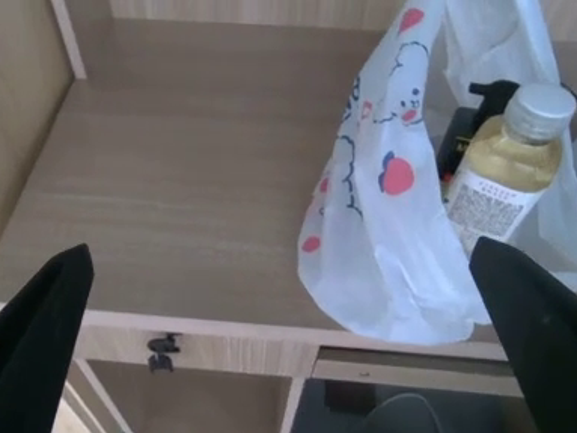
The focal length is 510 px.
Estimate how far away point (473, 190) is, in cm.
38.5
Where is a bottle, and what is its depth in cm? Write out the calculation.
Location: (506, 172)
Edges: (473, 138), (543, 191)
Apparent size = √((543 - 473)² + (191 - 138)²) = 88 px
Real size ≈ 6.2 cm
Distance = focal length × real size / apparent size = 510 × 6.2 / 88 = 35.9 cm
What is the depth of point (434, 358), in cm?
52.8
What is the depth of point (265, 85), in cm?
63.2
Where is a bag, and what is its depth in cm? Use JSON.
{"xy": [381, 260], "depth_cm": 37.0}
